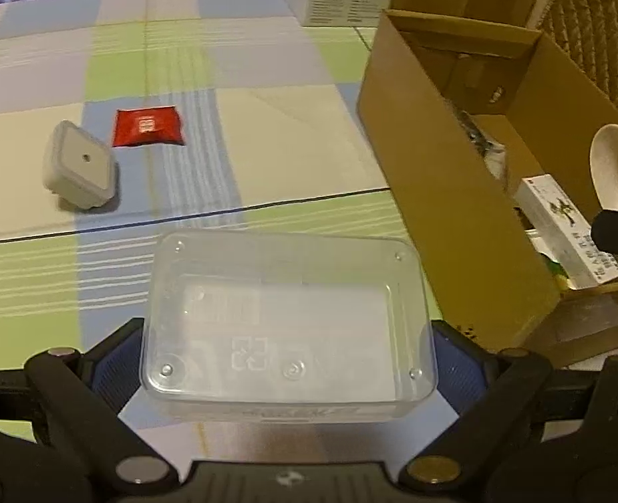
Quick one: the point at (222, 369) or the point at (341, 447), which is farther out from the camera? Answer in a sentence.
I think the point at (341, 447).
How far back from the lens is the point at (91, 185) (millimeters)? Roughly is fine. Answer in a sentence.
It's 378 millimetres away.
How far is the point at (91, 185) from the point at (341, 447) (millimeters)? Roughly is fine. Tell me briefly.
Around 277 millimetres, point to point.
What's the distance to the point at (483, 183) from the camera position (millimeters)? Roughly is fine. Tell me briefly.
Looks like 321 millimetres.
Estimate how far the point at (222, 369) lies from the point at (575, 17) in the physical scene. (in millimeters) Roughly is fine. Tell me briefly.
About 975 millimetres, straight-line.
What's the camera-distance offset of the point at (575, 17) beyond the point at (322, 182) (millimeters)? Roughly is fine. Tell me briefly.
Close to 321 millimetres.
